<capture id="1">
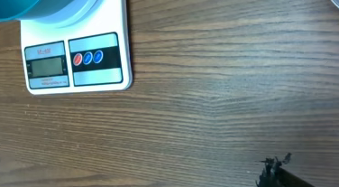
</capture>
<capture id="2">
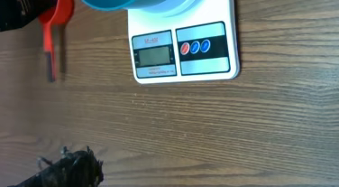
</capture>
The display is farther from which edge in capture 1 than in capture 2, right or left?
Right
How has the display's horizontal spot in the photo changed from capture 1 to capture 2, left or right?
Right
